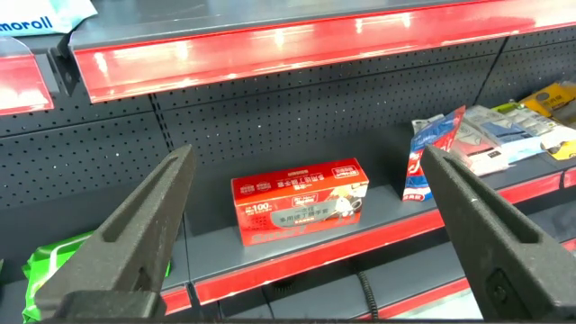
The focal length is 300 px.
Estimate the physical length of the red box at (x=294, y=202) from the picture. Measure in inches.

9.2 in

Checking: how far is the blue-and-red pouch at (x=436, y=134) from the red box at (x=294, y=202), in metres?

0.308 m

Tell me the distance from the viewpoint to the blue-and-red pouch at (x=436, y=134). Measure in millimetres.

573 mm

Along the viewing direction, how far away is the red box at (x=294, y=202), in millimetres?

515 mm

